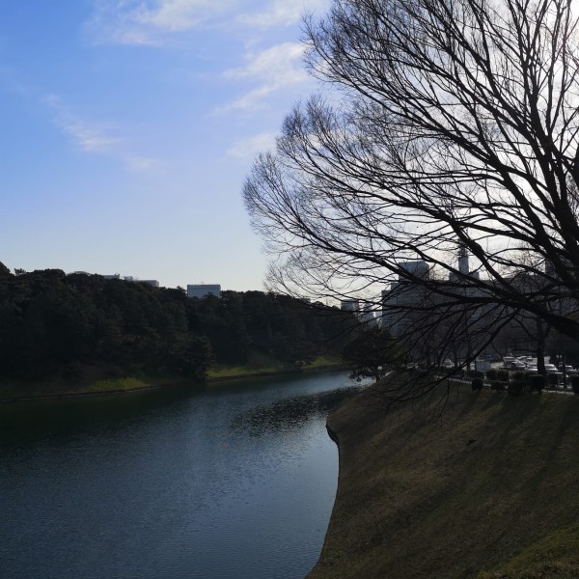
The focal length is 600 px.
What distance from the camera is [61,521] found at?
19.0m

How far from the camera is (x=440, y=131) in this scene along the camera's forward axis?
17.2ft

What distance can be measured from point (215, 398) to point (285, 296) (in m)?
46.1

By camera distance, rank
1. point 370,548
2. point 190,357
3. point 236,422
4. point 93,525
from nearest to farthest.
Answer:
point 370,548
point 93,525
point 236,422
point 190,357

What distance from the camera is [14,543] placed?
1722cm

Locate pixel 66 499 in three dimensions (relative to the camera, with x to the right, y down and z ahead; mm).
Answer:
(-8039, 7552, 21469)

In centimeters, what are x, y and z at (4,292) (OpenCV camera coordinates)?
(-2874, 34, 6012)

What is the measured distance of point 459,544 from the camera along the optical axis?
1202 cm

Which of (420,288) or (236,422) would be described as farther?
(236,422)

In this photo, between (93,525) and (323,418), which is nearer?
(93,525)

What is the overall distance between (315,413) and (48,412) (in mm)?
20147

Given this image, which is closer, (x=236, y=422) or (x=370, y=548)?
(x=370, y=548)

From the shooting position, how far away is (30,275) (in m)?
65.7

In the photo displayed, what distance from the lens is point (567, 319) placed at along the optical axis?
191 inches

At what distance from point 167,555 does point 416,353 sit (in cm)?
1161

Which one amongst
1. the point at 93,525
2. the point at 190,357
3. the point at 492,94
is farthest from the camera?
the point at 190,357

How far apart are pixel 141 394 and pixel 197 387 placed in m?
7.10

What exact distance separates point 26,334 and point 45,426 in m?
23.2

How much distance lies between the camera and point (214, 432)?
111ft

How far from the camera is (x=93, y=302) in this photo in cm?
6475

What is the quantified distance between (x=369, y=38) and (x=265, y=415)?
3538 cm

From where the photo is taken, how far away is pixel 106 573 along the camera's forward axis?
49.1 feet

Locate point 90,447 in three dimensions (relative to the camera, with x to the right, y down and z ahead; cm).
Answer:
(-1018, 806, 3048)
